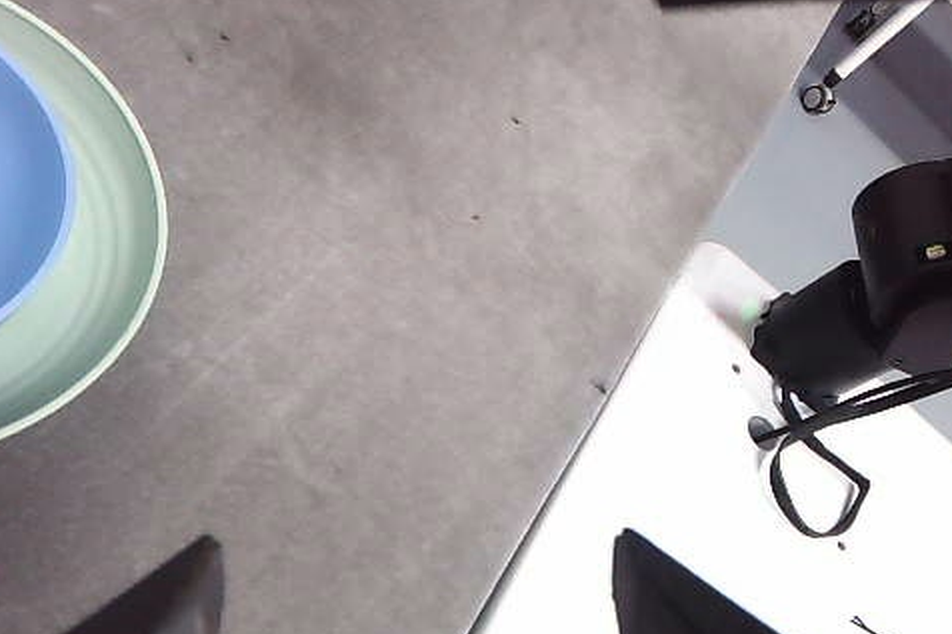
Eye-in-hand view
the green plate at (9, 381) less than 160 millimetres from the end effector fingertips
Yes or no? no
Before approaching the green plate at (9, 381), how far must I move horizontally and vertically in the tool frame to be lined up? 130 millimetres to the left, 40 millimetres down
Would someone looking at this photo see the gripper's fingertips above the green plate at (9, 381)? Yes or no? no
